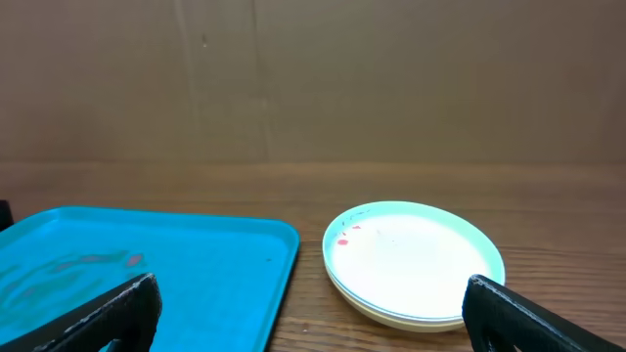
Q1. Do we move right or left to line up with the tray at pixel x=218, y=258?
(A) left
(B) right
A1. (A) left

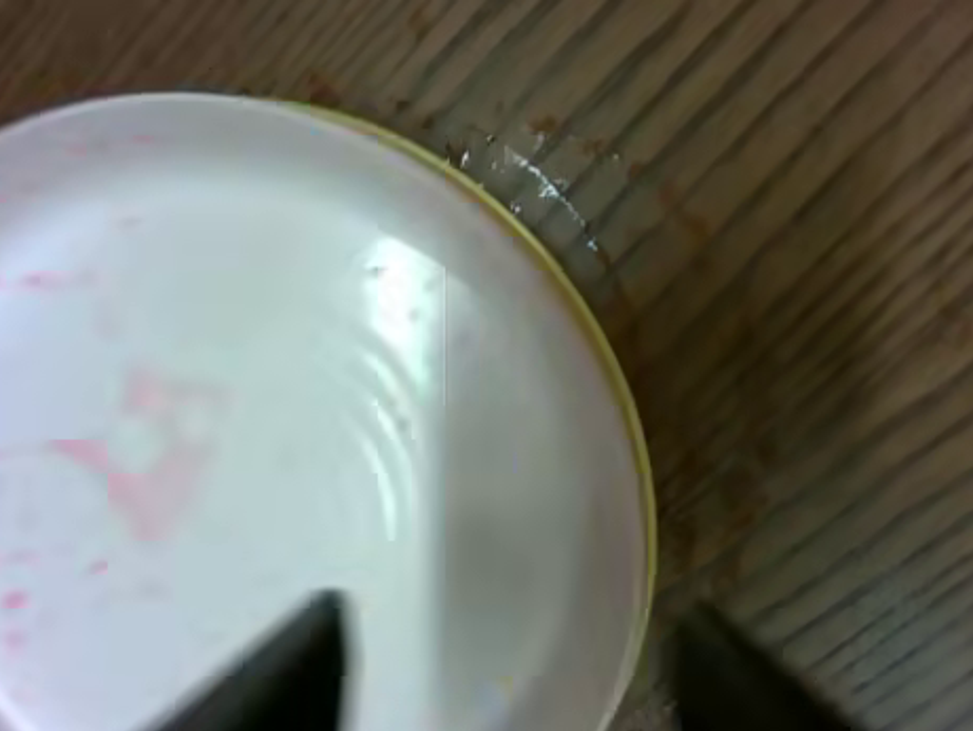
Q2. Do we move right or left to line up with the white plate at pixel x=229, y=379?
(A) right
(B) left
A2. (B) left

